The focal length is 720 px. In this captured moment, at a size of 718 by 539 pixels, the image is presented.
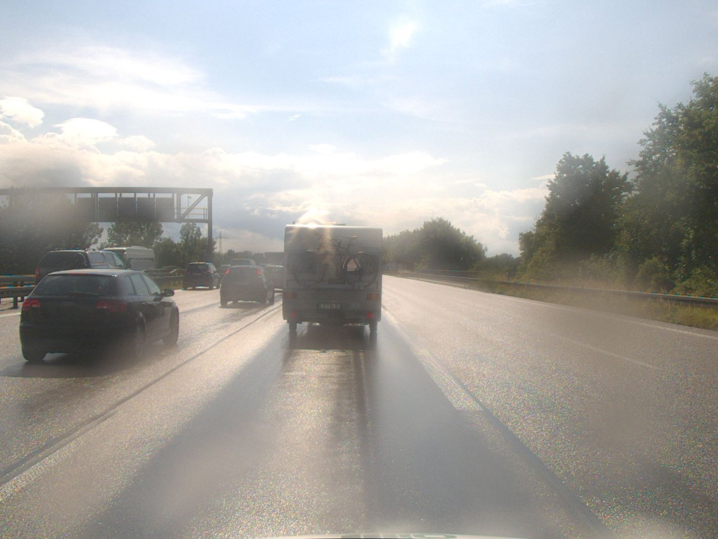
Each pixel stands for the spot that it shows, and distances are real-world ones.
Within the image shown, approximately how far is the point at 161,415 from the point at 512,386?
460 cm

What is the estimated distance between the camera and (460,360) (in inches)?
468

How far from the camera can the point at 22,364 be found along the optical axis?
10.8 m

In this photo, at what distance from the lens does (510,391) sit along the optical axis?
9.14 meters

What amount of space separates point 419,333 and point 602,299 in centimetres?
1529

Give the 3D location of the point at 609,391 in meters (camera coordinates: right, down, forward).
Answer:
(3.13, 1.45, 9.05)

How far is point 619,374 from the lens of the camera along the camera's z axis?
419 inches

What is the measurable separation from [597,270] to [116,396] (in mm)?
34367

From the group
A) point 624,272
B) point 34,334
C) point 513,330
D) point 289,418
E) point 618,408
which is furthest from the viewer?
point 624,272

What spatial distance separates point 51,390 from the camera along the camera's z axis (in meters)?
8.85

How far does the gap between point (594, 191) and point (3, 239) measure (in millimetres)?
62653

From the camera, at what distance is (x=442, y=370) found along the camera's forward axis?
10.9 m

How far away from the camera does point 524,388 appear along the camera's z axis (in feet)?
30.2

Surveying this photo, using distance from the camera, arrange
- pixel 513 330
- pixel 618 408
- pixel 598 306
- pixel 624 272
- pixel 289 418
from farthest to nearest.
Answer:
1. pixel 624 272
2. pixel 598 306
3. pixel 513 330
4. pixel 618 408
5. pixel 289 418

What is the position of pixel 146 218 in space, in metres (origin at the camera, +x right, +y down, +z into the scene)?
(-19.25, -4.39, 65.58)

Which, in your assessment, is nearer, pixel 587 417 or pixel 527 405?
pixel 587 417

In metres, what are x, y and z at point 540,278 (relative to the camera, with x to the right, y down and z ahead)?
(11.64, 0.53, 46.53)

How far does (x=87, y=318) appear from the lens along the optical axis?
1034 cm

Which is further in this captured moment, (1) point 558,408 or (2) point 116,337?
(2) point 116,337

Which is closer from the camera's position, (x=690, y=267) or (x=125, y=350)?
(x=125, y=350)

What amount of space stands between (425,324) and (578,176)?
3107cm

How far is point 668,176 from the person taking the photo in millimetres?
31398

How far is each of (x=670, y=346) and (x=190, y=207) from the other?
182ft
